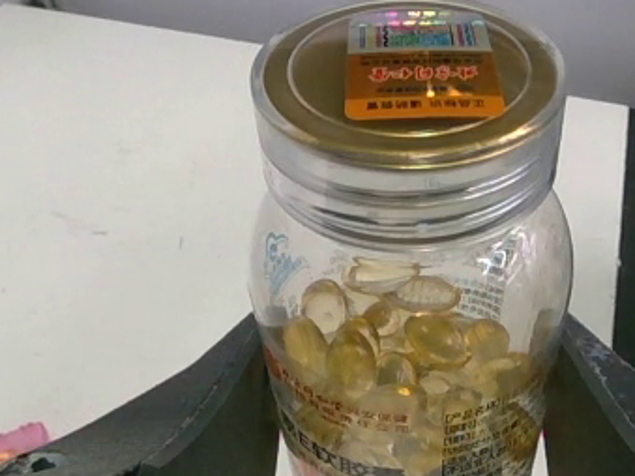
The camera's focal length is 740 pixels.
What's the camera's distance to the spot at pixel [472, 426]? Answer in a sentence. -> From the lens, the spot at pixel [472, 426] is about 10.7 cm away.
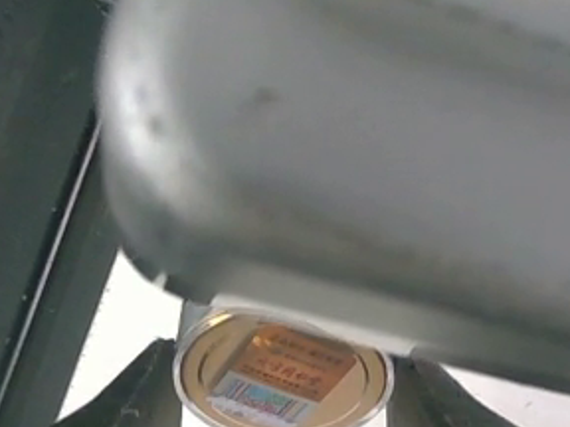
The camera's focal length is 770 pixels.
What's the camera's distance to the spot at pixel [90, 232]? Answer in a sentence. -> From the lens, the spot at pixel [90, 232] is about 40.3 cm away.
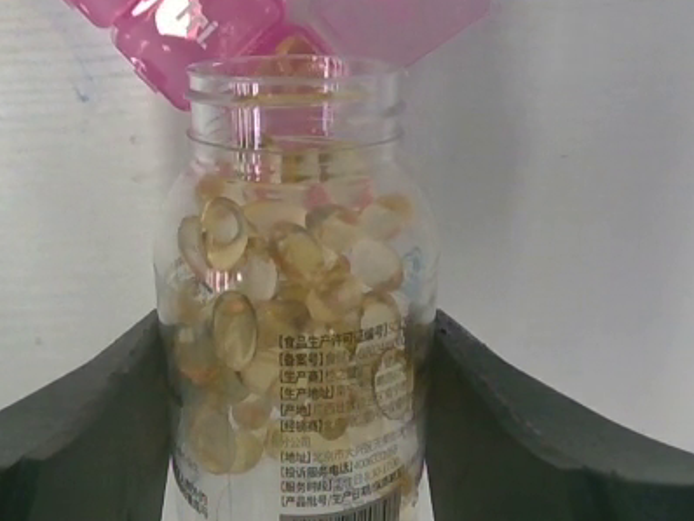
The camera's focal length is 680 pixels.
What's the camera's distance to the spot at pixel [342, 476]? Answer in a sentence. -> From the lens, the spot at pixel [342, 476] is about 11.3 cm away.
